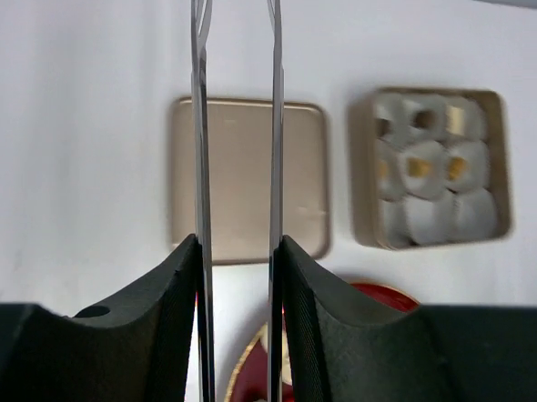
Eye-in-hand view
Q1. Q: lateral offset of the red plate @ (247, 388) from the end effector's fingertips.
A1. Should be 0.004 metres to the right.

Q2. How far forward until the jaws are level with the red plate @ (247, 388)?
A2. The red plate @ (247, 388) is 0.012 metres ahead.

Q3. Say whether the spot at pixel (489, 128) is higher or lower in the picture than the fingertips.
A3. The spot at pixel (489, 128) is higher in the picture.

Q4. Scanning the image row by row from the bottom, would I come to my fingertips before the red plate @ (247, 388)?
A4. No.

